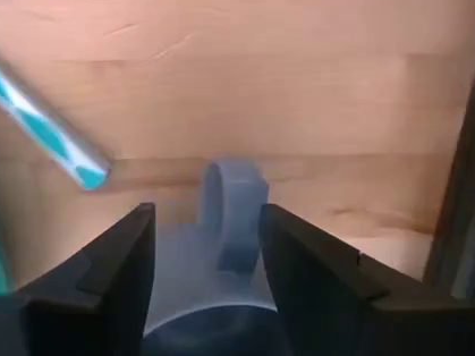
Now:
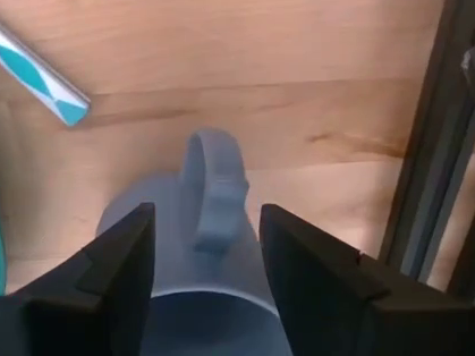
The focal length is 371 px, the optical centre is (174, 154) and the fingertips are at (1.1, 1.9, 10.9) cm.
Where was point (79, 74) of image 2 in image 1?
[101, 139]
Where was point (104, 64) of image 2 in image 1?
[126, 130]
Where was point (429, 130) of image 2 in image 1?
[461, 205]
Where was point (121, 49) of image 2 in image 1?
[144, 117]
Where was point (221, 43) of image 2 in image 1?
[244, 114]
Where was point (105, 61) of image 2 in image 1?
[127, 128]
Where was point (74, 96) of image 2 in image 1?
[94, 161]
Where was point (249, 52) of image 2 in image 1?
[273, 124]
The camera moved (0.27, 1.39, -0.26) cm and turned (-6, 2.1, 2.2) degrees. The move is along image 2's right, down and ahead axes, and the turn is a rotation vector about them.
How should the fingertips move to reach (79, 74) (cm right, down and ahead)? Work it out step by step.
Same point in image 1: (101, 139)
Lens distortion: small
Corrected for the turn = (101, 139) rotated by (6, -2.1, -2.2) degrees = (85, 103)
Shift in y = 103 - 74 = 29 px
Pixels from centre = 103 - 154 = -51 px
Depth = (focal length * move down - pixels from centre * move ahead) / shift = (371 * 1.39 - (-51) * (-0.26)) / 29 = (515.69 - 13.26) / 29 = 502.43 / 29 = 17.3 cm
Right of the camera = (x - centre x) * depth / focal length = (79 - 174) * 17.3 / 371 = -4.4 cm
Down from the camera = (y - centre y) * depth / focal length = (74 - 154) * 17.3 / 371 = -3.7 cm
From the fingertips = (right, down, depth) - fingertips = (-4.4, -3.7, 17.3) - (1.1, 1.9, 10.9) = (-5.5, -5.6, 6.4) cm
Is that point where the fingertips would close? no
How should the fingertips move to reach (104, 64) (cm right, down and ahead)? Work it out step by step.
Same point in image 1: (126, 130)
Lens distortion: small
Corrected for the turn = (126, 130) rotated by (6, -2.1, -2.2) degrees = (110, 93)
Shift in y = 93 - 64 = 29 px
Pixels from centre = 93 - 154 = -61 px
Depth = (focal length * move down - pixels from centre * move ahead) / shift = (371 * 1.39 - (-61) * (-0.26)) / 29 = (515.69 - 15.86) / 29 = 499.83 / 29 = 17.2 cm
Right of the camera = (x - centre x) * depth / focal length = (104 - 174) * 17.2 / 371 = -3.2 cm
Down from the camera = (y - centre y) * depth / focal length = (64 - 154) * 17.2 / 371 = -4.2 cm
From the fingertips = (right, down, depth) - fingertips = (-3.2, -4.2, 17.2) - (1.1, 1.9, 10.9) = (-4.3, -6.1, 6.3) cm
Is that point where the fingertips would close? no
